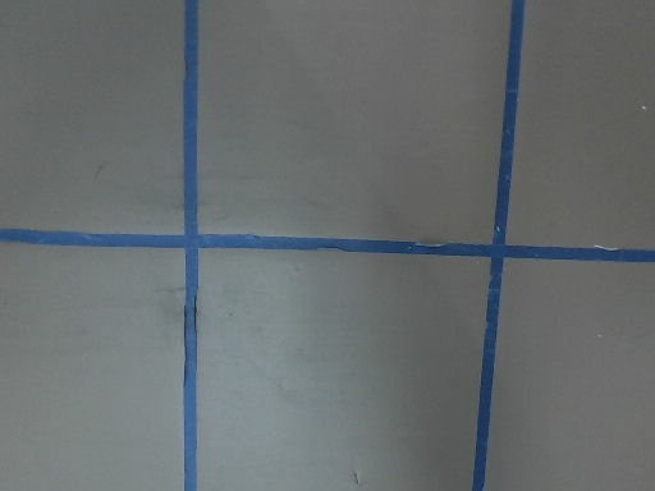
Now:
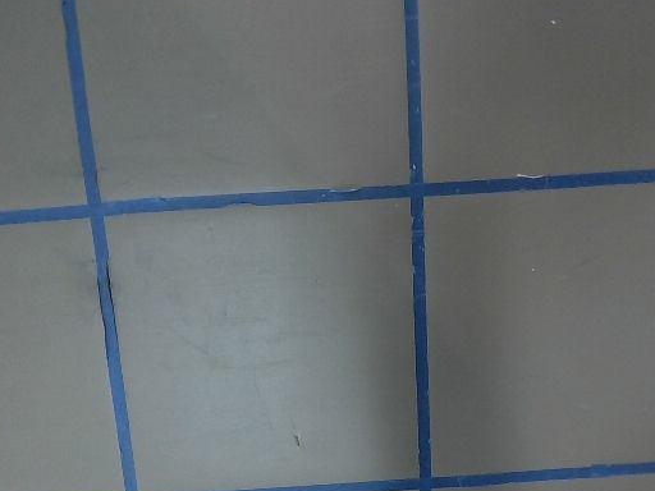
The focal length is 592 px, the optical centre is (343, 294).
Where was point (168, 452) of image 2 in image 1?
[231, 477]
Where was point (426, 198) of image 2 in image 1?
[506, 259]
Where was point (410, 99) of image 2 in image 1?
[501, 165]
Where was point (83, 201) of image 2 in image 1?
[181, 231]
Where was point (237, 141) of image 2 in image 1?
[333, 189]
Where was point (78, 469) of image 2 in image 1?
[142, 487]
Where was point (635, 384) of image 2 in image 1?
out of view
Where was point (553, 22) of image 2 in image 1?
[642, 107]
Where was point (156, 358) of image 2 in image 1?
[231, 387]
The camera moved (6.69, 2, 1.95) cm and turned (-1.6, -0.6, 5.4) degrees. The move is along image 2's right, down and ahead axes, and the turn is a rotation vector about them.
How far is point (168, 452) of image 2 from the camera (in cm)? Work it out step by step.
Same point in image 1: (231, 477)
Lens distortion: small
With the camera's turn undone = (231, 477) rotated by (1.6, 0.6, -5.4) degrees = (255, 468)
Parallax in x = 255 − 168 = 87 px
Pixels from centre = 255 − 343 = -88 px
Depth = (focal length × move right − pixels from centre × move ahead) / parallax = (592 × 6.69 − (-88) × 1.95) / 87 = (3960.48 − (-171.6)) / 87 = 4132.08 / 87 = 47.5 cm
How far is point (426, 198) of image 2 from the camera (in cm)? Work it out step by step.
Same point in image 1: (506, 259)
Lens distortion: small
With the camera's turn undone = (506, 259) rotated by (1.6, 0.6, -5.4) degrees = (508, 227)
Parallax in x = 508 − 426 = 82 px
Pixels from centre = 508 − 343 = 165 px
Depth = (focal length × move right − pixels from centre × move ahead) / parallax = (592 × 6.69 − 165 × 1.95) / 82 = (3960.48 − 321.75) / 82 = 3638.73 / 82 = 44.4 cm
